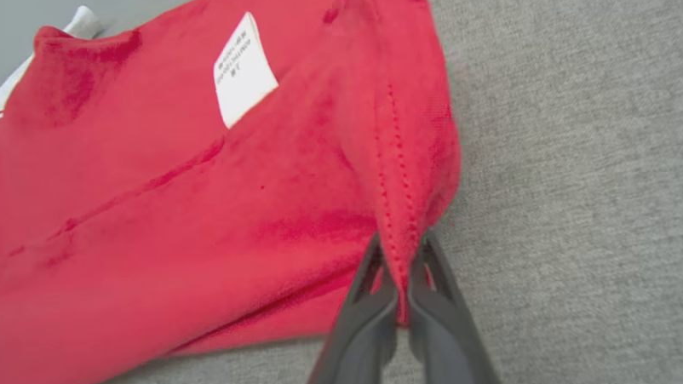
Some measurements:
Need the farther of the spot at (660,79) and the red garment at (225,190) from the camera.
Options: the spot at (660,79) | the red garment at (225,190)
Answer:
the red garment at (225,190)
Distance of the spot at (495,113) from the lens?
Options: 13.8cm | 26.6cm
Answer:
13.8cm
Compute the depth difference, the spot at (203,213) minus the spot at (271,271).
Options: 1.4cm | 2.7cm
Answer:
2.7cm
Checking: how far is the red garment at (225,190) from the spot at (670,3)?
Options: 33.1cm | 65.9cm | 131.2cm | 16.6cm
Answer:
16.6cm
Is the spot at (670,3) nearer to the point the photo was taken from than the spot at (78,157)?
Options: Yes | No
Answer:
Yes
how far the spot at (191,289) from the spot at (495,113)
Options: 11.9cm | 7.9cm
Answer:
11.9cm
